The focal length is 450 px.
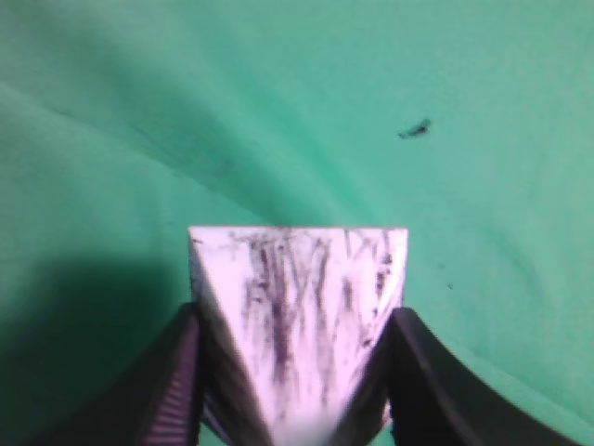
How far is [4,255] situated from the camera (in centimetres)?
23.4

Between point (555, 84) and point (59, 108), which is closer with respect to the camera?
point (59, 108)

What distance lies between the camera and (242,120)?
24.3cm

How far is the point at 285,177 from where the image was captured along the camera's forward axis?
0.810 ft

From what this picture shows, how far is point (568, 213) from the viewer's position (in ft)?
0.865

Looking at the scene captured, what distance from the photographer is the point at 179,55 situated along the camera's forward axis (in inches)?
9.34

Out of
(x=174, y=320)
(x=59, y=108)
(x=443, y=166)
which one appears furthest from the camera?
(x=443, y=166)

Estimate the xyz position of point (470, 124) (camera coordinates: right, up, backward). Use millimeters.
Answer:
(95, 45, -256)

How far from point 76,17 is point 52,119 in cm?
5.3

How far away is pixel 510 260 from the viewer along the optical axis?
0.262m

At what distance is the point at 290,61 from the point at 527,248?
17.0cm

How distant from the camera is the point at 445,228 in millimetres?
258

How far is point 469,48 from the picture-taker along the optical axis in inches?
9.95

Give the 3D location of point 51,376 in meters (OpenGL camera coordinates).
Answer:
(-0.129, -0.089, -0.239)

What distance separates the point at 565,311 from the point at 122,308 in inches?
9.81

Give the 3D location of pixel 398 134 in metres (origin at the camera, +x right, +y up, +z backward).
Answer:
(0.055, 0.040, -0.252)

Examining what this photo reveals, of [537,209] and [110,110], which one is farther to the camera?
[537,209]

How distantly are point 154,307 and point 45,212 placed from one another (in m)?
0.074

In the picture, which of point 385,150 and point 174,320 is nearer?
point 174,320

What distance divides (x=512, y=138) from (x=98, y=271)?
0.777ft

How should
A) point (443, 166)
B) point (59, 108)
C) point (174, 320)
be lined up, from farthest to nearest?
point (443, 166) → point (59, 108) → point (174, 320)

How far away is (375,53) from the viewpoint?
0.813 feet

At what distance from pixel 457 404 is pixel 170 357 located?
5.3 centimetres
